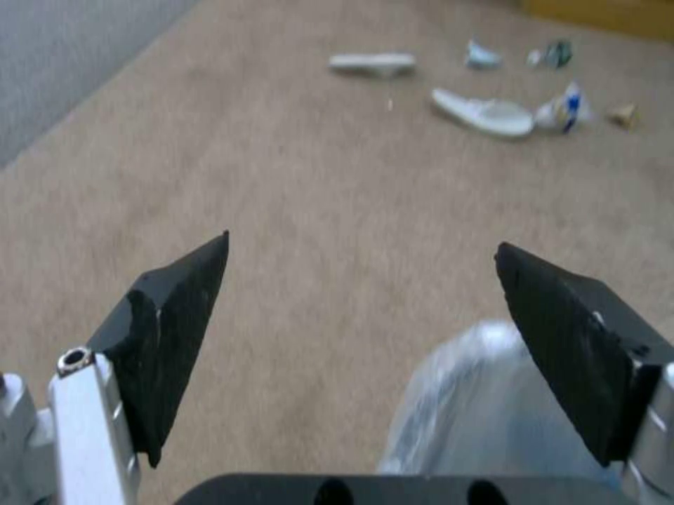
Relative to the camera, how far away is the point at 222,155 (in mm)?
712

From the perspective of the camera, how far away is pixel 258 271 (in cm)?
55.5

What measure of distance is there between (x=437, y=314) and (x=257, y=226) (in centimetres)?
33.1

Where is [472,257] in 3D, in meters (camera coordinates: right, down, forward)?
(0.243, 0.004, 0.614)

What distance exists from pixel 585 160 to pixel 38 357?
1.112m

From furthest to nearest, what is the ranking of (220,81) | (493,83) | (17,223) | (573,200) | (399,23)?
(399,23)
(493,83)
(220,81)
(573,200)
(17,223)

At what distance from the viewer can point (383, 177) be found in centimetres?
71.9

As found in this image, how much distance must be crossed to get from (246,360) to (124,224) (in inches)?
12.14

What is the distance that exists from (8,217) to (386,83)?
2.822 ft

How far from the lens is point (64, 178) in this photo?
63.0 cm

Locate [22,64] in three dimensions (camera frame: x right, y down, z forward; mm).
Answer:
(-811, -366, 856)

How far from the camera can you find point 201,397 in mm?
436

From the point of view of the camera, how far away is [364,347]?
49.6cm

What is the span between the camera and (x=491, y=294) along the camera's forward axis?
0.573m

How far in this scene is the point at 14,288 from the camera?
19.47 inches

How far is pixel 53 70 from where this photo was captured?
857 mm

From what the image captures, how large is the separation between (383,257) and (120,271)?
42.9 cm

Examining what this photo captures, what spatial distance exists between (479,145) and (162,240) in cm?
71.2

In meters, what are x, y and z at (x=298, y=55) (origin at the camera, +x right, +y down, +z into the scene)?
(-0.117, -0.443, 1.003)

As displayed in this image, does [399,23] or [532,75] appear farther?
[399,23]

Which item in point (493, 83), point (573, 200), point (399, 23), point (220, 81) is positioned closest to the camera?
point (573, 200)

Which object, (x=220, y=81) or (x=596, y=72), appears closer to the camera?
(x=220, y=81)
